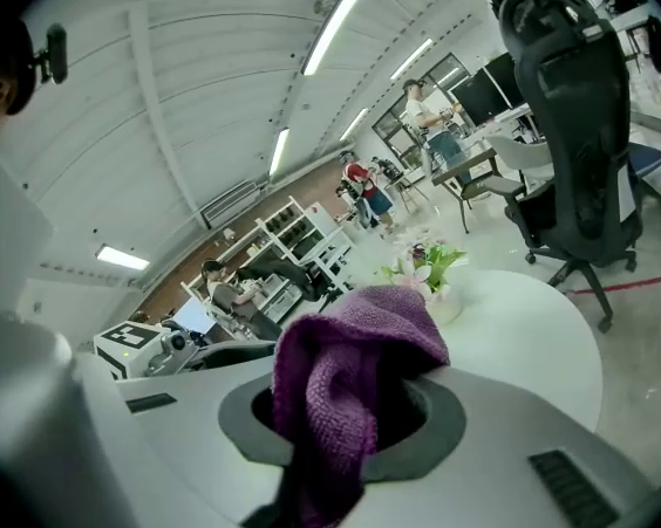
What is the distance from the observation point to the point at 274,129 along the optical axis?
2871 mm

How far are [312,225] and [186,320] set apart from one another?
3.694 meters

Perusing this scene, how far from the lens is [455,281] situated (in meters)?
0.373

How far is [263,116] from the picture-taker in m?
2.337

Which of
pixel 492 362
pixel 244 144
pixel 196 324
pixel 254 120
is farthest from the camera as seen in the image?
pixel 196 324

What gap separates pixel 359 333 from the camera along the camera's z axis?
64 mm

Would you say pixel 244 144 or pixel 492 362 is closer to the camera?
pixel 492 362

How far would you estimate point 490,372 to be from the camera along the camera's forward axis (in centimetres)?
18.0

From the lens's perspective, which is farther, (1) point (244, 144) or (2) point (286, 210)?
(2) point (286, 210)

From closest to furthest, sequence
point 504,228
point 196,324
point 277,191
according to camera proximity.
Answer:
point 504,228
point 196,324
point 277,191

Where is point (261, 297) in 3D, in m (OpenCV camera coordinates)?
(-1.481, 0.730, 3.707)

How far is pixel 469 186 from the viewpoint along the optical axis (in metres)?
1.397

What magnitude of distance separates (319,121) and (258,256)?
3.551 metres

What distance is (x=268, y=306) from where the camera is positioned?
3736mm

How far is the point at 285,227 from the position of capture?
165.33 inches

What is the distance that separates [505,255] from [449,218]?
1198 millimetres

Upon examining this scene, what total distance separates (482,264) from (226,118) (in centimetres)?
340.8

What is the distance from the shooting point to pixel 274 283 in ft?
12.697

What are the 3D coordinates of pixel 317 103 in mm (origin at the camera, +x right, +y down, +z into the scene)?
(-333, -3235, 2862)

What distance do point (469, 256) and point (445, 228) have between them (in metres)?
0.752

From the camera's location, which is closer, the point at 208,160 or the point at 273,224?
the point at 208,160

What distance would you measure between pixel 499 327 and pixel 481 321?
3.8 centimetres

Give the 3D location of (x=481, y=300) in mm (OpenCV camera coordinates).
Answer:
(298, 74, 280)
